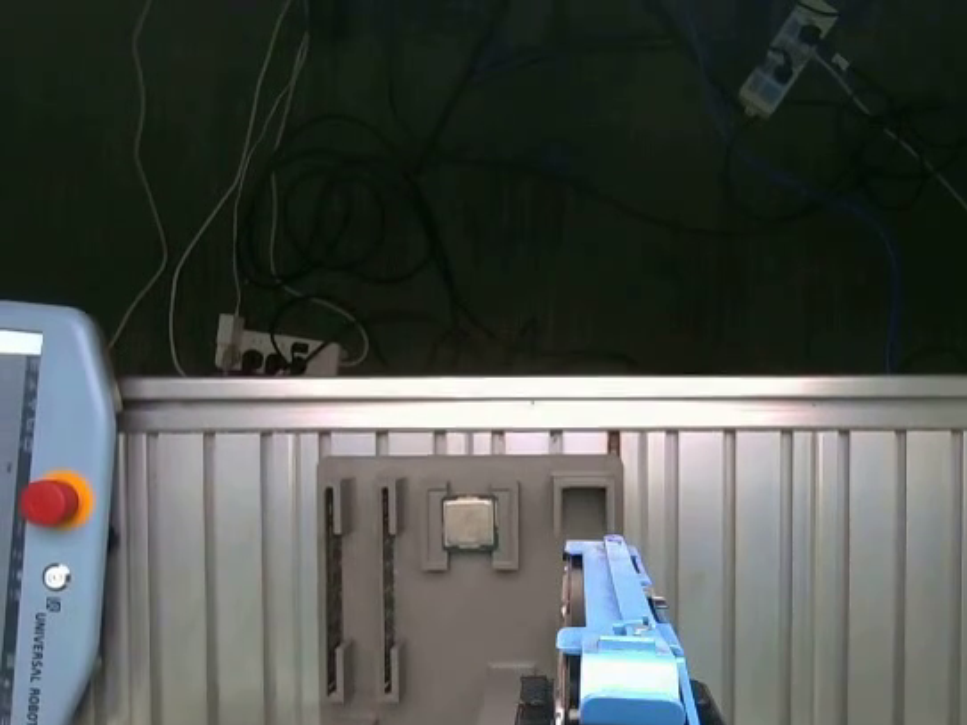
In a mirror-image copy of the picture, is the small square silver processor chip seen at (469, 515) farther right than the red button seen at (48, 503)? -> no
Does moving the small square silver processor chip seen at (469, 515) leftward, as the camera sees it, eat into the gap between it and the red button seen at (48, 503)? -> yes
